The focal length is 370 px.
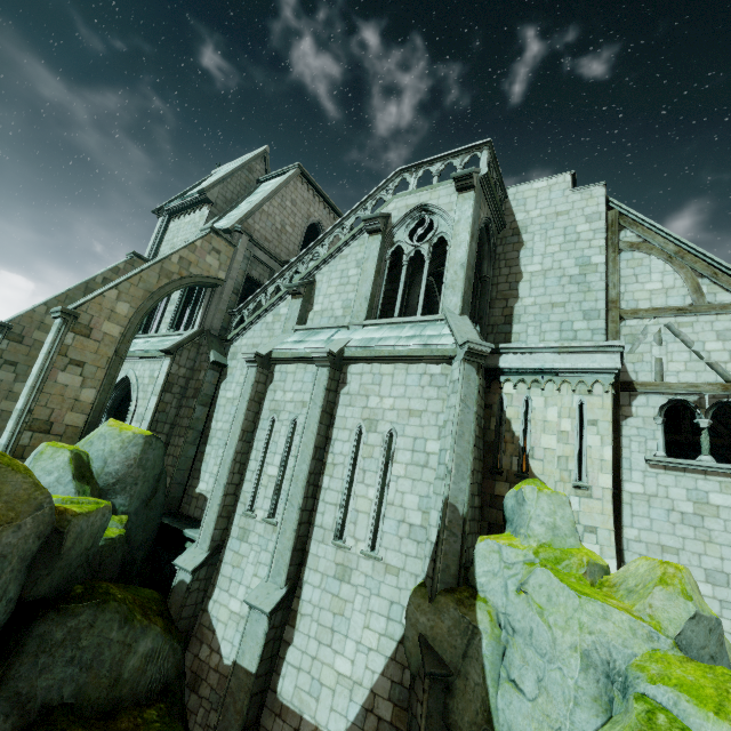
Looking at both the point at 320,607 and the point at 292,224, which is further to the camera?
the point at 292,224

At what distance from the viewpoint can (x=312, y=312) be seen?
558 inches

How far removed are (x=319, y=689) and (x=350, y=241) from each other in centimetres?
1352

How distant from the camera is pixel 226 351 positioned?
16.2 meters

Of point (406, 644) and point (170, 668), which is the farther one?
point (170, 668)

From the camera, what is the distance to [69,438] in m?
12.1

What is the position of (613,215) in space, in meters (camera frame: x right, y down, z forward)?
(8.47, -5.12, 12.47)

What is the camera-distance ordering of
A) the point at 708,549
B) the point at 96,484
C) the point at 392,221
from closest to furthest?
the point at 708,549
the point at 96,484
the point at 392,221

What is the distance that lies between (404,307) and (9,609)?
1350cm

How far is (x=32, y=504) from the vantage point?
260 inches

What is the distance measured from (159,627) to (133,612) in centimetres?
84

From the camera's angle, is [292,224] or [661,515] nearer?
[661,515]

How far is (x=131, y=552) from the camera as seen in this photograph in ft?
38.0

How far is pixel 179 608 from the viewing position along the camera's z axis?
32.8 ft

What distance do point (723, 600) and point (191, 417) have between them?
55.2ft

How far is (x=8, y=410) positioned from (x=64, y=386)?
709cm

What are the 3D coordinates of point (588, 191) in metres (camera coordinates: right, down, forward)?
(7.78, -6.07, 12.73)

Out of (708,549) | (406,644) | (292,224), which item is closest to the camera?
(406,644)

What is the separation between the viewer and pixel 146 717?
7.83 metres

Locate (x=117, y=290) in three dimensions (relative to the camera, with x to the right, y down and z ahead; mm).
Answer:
(-8995, -2709, 13234)

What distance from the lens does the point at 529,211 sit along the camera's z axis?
44.9ft

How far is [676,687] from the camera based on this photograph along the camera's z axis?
436 centimetres

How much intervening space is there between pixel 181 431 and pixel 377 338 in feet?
30.8
